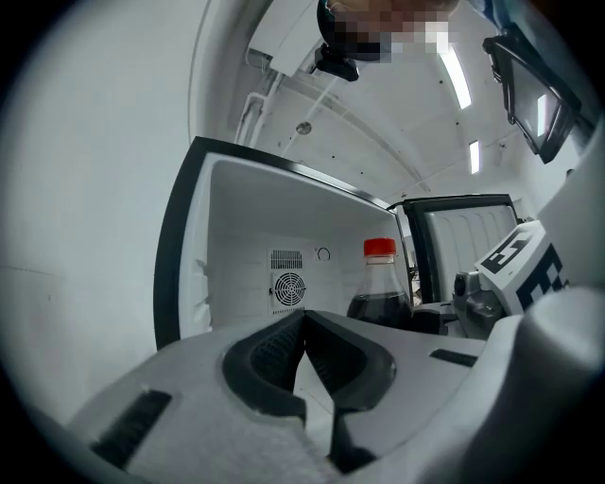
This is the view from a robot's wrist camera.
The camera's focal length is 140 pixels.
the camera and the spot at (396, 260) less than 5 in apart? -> no
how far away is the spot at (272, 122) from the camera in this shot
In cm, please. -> Around 175.2 cm.
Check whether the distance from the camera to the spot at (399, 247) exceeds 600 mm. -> no
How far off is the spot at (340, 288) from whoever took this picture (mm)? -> The depth is 419 mm.
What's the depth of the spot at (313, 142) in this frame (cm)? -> The camera is 214.5 cm from the spot at (313, 142).
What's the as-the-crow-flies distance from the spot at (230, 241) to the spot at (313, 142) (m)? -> My estimate is 2.537 m.
